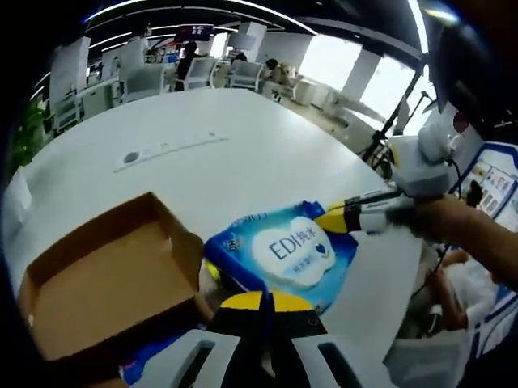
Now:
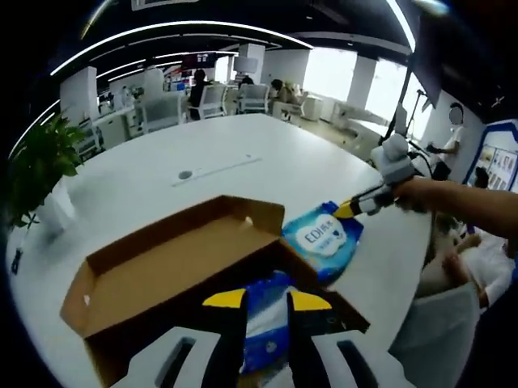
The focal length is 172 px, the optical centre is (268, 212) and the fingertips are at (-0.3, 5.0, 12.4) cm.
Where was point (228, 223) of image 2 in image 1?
[152, 237]
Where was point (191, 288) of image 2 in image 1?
[101, 343]
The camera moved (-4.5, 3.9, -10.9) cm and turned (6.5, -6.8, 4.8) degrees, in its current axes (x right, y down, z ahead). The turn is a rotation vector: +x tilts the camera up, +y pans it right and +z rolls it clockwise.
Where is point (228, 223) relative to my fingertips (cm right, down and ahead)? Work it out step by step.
Match in image 1: (152, 237)
Lens distortion: too large to triangulate
Depth by eye ~ 28.2 cm
Right of the camera = (x - centre x) * depth / focal length = (228 - 268) * 28.2 / 172 = -6.6 cm
Down from the camera = (y - centre y) * depth / focal length = (223 - 212) * 28.2 / 172 = 1.8 cm
Offset = (right, down, depth) - fingertips = (-6.6, 1.8, 28.2) - (-0.3, 5.0, 12.4) = (-6.3, -3.2, 15.8) cm
Would closing now pinch that exact spot? no
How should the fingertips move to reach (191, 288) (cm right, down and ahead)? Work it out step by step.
Match in image 1: (101, 343)
Lens distortion: too large to triangulate
Depth by eye ~ 14.7 cm
Right of the camera ~ -7.7 cm
Down from the camera ~ 7.6 cm
Offset = (right, down, depth) - fingertips = (-7.7, 7.6, 14.7) - (-0.3, 5.0, 12.4) = (-7.4, 2.6, 2.3) cm
Would closing now pinch that exact spot? no
